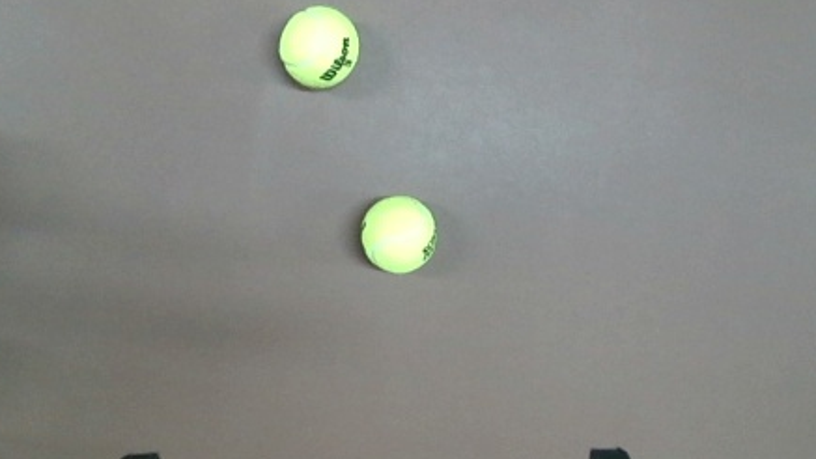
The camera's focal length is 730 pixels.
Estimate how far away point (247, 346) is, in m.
0.667
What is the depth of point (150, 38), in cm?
63.7
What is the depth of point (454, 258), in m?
0.686
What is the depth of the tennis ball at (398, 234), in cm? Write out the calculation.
Real span ~ 6.6 cm
Edge pixels: (398, 196), (398, 273)
Apparent span = 273 - 196 = 77 px
Depth = focal length * real span / apparent span = 730 * 6.6 / 77 = 62.6 cm
